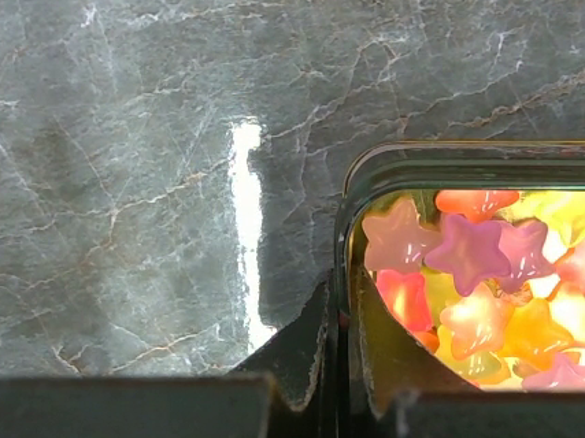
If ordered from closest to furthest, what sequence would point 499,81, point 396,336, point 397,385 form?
point 397,385 → point 396,336 → point 499,81

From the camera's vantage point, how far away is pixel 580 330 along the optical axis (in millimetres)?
154

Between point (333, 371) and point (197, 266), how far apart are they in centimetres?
8.2

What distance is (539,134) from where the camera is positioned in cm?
14.3

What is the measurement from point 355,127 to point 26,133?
8.9 centimetres

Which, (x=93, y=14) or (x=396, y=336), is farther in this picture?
(x=93, y=14)

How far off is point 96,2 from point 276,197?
0.224ft

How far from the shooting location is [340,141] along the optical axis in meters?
0.148

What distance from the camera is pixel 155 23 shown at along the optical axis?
0.143 m

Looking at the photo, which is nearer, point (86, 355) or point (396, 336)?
point (396, 336)

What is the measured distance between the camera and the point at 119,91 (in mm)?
149

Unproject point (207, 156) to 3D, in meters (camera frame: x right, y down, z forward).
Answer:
(-0.023, -0.017, 0.151)

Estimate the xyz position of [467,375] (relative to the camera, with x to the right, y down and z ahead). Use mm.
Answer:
(52, 47, 155)

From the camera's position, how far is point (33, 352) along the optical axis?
0.171 meters

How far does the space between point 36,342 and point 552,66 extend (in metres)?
0.170

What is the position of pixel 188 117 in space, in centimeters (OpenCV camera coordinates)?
(-2.8, -2.8, 14.9)

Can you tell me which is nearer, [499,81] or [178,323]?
[499,81]

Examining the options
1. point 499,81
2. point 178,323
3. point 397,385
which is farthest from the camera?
point 178,323

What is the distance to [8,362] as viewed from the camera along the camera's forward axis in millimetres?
172

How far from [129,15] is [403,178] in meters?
0.082

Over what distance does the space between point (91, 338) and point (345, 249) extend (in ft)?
0.280

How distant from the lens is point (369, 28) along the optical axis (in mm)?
139

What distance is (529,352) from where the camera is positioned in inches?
6.12
